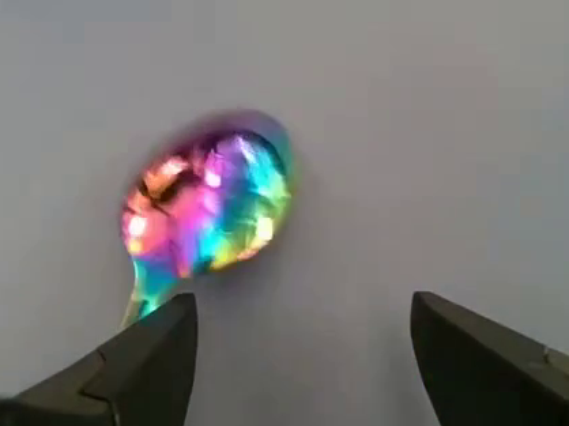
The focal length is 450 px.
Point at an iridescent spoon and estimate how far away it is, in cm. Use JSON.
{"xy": [206, 208], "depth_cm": 11.7}
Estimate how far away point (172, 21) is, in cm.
16.2
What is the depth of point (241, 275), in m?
0.127
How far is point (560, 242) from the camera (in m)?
0.131
